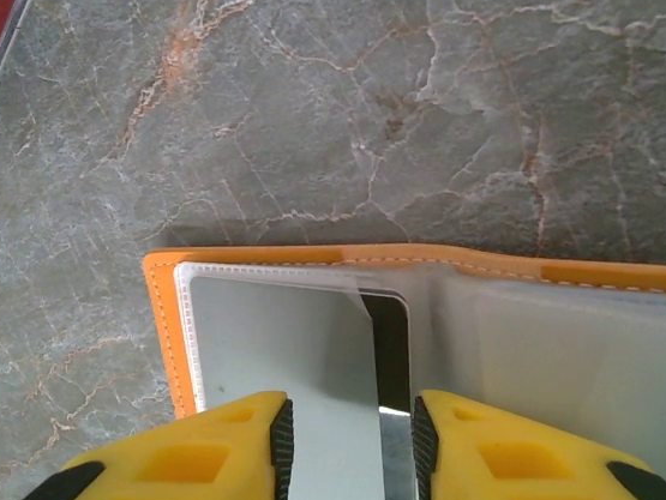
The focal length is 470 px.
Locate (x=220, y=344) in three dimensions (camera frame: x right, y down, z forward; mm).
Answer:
(-27, 23, 115)

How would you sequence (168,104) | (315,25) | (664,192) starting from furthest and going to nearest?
(168,104), (315,25), (664,192)

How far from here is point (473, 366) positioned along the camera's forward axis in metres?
0.083

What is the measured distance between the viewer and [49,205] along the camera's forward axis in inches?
5.96

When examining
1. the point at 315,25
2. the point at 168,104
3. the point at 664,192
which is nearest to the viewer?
the point at 664,192

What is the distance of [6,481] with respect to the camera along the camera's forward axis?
219 mm

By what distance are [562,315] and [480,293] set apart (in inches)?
0.52

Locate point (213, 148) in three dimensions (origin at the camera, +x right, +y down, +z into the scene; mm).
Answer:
(-29, -25, 114)

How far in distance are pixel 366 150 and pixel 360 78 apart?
14mm

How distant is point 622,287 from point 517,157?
2.8 centimetres

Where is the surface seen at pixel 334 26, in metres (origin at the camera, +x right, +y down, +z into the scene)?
(0.000, -0.045, 0.092)

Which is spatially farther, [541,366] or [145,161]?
[145,161]

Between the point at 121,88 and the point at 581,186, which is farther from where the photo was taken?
the point at 121,88

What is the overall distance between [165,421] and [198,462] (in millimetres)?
89

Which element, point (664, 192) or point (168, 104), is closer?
point (664, 192)

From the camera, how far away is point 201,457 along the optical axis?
7.2 cm

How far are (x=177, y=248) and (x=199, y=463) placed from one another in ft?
0.218

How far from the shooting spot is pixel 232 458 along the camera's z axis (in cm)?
6.6

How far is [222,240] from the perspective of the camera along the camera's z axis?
12.1cm

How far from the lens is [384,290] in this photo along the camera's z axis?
0.293ft

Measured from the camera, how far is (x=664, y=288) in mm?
72

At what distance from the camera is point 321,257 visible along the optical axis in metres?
0.103

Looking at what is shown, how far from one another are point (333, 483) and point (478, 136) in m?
0.083
